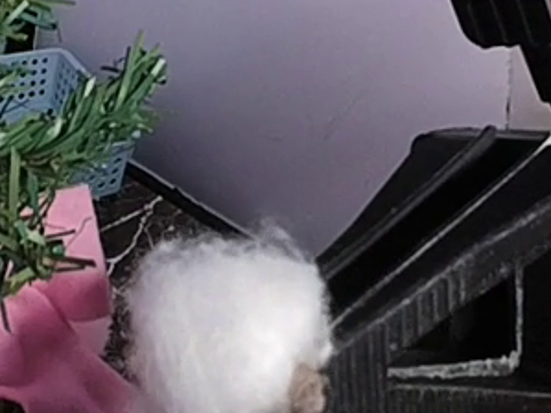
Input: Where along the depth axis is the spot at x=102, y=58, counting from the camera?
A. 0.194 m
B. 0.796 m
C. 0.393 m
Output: B
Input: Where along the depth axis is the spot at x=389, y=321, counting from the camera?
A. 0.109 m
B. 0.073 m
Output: A
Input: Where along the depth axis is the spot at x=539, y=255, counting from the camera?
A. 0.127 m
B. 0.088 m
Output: A
